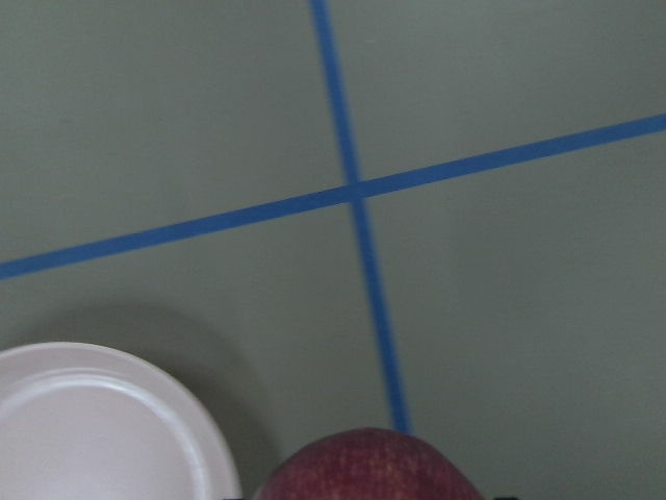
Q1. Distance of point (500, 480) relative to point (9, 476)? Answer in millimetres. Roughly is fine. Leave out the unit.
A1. 286

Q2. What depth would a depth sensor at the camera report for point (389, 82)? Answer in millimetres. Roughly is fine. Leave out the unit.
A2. 296

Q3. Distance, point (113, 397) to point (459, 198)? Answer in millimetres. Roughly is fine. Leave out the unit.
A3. 234

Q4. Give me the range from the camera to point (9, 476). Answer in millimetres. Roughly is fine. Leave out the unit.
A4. 276

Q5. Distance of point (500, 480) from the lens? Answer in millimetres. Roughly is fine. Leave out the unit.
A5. 288

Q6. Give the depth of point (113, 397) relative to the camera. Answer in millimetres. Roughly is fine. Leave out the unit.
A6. 277

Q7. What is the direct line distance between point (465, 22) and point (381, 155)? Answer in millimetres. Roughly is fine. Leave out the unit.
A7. 99

